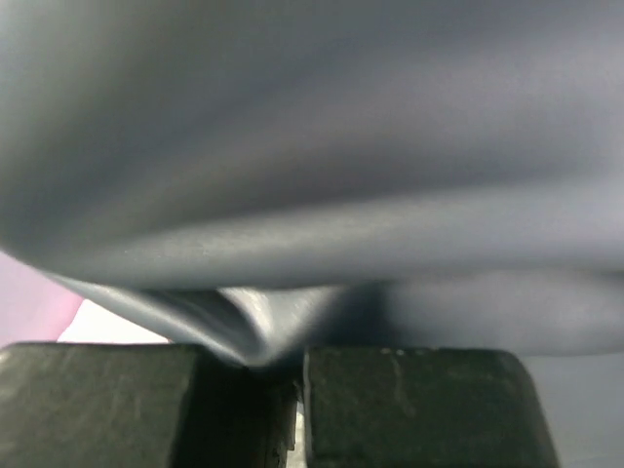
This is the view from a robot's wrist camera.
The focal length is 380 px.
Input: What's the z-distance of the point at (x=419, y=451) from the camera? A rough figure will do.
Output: 3 centimeters.
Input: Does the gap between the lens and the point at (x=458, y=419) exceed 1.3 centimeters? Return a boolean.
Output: True
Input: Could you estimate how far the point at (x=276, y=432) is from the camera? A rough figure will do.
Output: 6 centimeters.
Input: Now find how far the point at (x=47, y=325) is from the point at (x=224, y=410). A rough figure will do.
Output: 74 centimeters.
